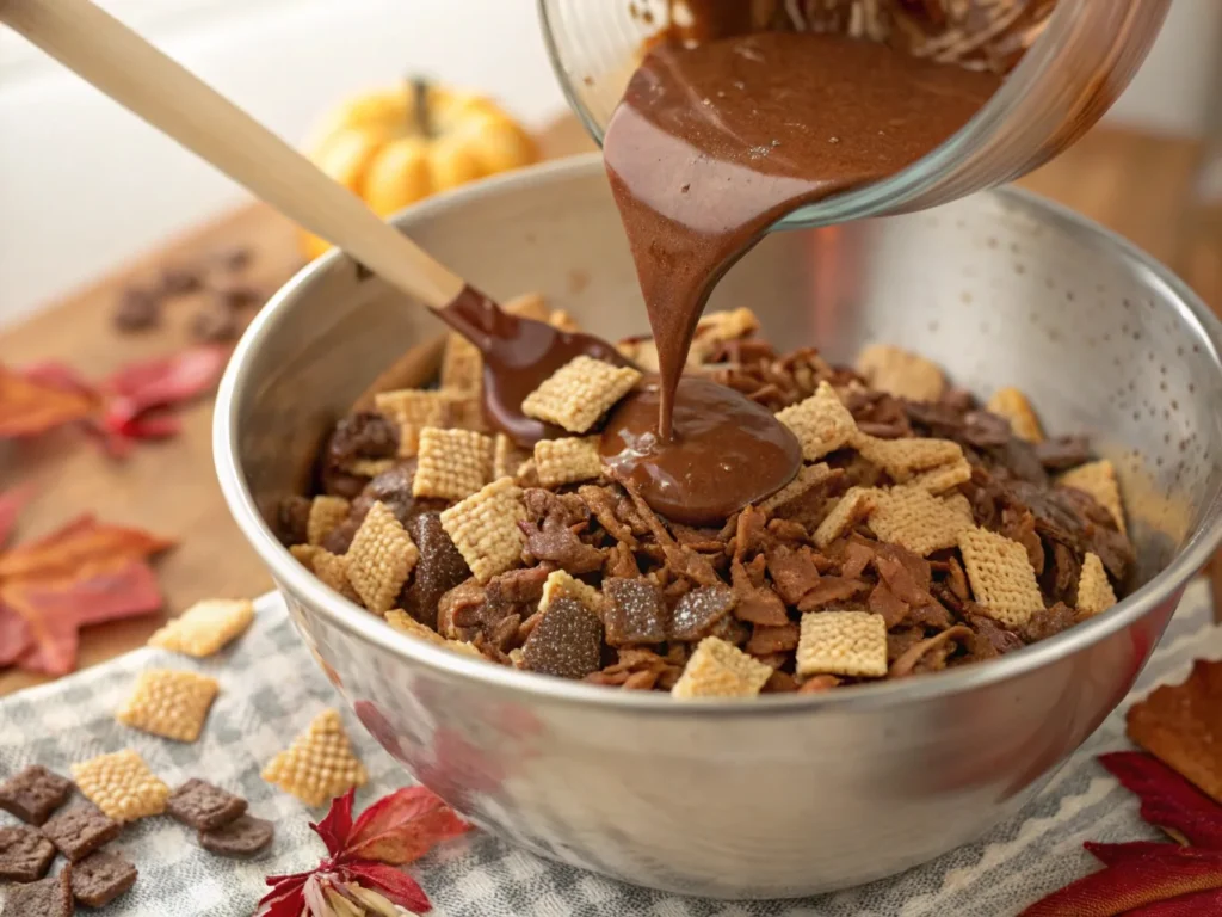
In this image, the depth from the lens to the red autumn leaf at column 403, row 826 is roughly 46.3 cm.
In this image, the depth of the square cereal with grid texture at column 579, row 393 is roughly 48.2 cm.
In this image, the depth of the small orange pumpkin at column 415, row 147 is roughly 66.9 cm.
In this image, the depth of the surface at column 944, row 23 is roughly 48.8 cm.
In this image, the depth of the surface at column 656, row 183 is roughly 45.0 cm.
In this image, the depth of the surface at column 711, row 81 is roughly 46.8 cm.
